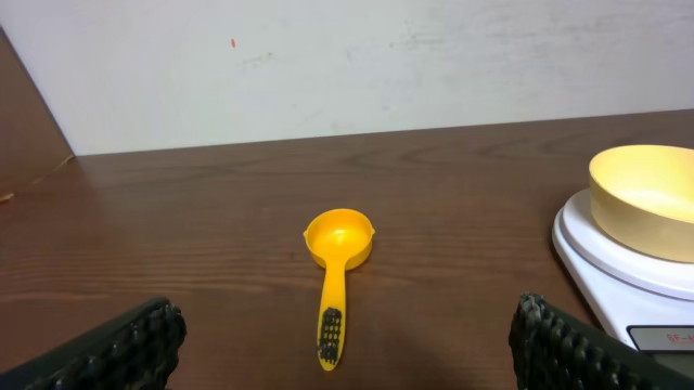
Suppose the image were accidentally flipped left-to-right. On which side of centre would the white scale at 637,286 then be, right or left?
Left
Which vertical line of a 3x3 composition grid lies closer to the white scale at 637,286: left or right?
Right
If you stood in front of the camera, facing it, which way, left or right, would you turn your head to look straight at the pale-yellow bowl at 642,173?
Left
